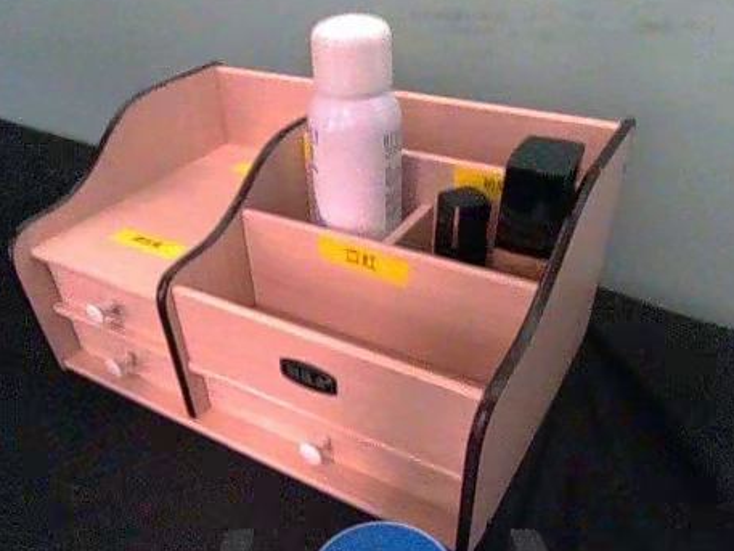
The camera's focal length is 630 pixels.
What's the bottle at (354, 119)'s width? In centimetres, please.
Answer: It measures about 4.2 cm.
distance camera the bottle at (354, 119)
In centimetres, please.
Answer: That's 28.0 cm.
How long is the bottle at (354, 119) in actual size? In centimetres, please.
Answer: Maybe 9.6 cm.
